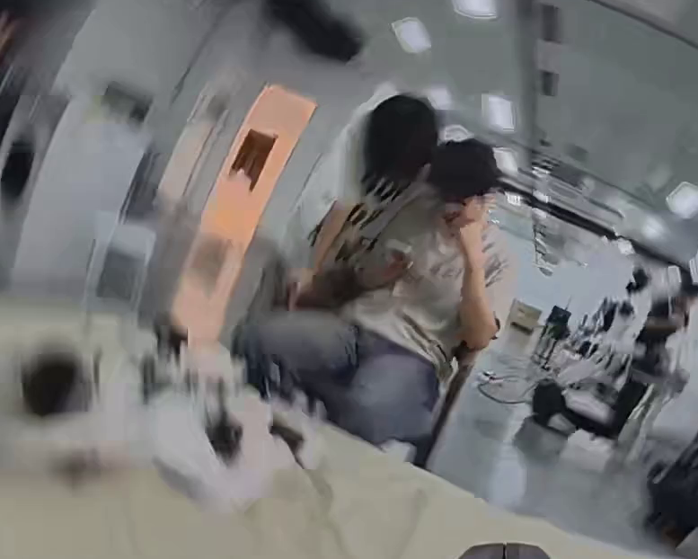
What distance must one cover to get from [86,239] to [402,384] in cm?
197.4

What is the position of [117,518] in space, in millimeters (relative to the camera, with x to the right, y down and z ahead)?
(-271, 245, 497)

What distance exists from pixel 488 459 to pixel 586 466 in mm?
893

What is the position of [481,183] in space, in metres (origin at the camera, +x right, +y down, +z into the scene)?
(0.367, -0.278, 1.410)

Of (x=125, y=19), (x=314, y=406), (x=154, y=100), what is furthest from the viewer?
(x=154, y=100)

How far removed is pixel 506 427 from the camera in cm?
350.9

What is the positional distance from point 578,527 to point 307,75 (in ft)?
23.312

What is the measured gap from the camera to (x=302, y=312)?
142.7 centimetres

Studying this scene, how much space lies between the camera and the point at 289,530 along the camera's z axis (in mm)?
600

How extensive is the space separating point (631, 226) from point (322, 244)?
672.2 centimetres

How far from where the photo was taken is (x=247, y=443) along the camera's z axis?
0.742 meters

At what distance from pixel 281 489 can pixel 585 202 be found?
7338 mm

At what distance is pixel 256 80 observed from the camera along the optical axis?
7526 mm

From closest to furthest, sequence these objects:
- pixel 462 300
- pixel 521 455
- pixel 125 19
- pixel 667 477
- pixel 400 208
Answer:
pixel 462 300, pixel 400 208, pixel 667 477, pixel 521 455, pixel 125 19

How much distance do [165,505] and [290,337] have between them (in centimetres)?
74.1

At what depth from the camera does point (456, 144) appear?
1.459 metres

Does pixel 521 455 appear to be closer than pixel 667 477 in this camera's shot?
No

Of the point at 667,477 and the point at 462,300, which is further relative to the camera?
the point at 667,477

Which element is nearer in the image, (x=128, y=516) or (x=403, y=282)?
(x=128, y=516)

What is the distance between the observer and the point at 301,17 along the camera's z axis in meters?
6.803

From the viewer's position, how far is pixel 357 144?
61.61 inches

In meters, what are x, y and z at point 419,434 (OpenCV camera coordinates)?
(0.175, 0.410, 1.303)

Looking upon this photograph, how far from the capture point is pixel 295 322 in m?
1.335
